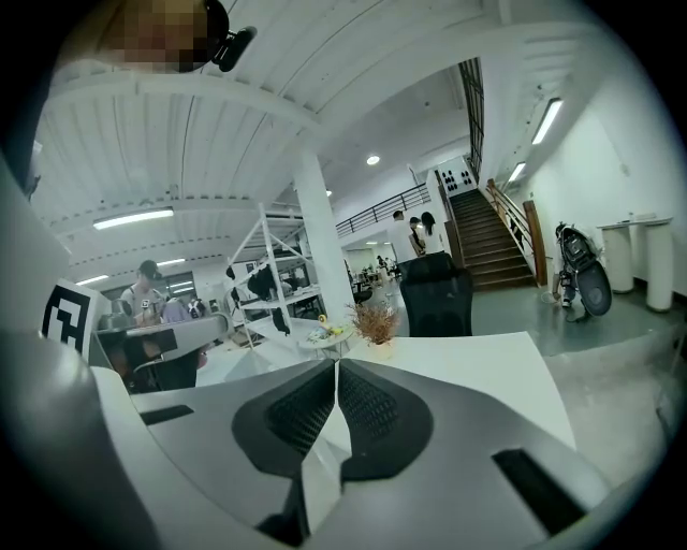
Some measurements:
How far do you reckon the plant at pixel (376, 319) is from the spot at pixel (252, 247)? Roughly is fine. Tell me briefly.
They're about 2.0 m apart.
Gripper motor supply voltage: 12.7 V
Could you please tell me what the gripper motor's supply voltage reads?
12.7 V
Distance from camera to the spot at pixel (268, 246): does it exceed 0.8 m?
Yep
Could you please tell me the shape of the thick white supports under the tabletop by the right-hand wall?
Cylindrical
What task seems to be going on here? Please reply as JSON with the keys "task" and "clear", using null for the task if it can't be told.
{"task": null, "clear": false}
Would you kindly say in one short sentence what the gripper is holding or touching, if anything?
A narrow pale shape shows between the dark pads, but it isn't clear whether anything is being held.
